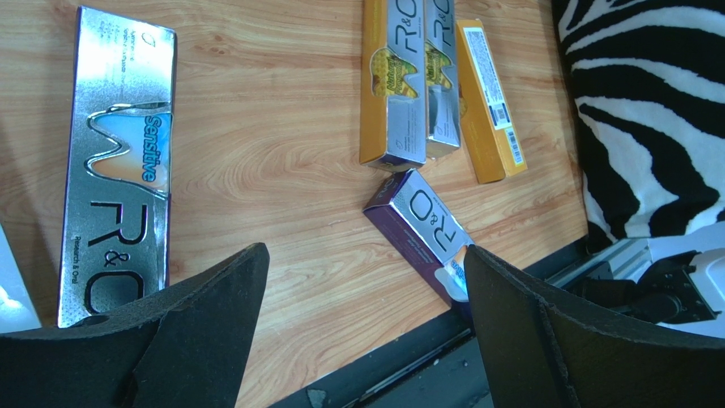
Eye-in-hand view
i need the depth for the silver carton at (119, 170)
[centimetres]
20.1 cm.
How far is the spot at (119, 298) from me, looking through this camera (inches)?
7.6 in.
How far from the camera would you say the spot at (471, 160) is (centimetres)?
44.2 cm.
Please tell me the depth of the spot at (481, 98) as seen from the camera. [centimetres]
40.7 cm.
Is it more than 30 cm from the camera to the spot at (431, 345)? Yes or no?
Yes.
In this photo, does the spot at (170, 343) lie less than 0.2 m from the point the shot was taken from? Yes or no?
Yes.
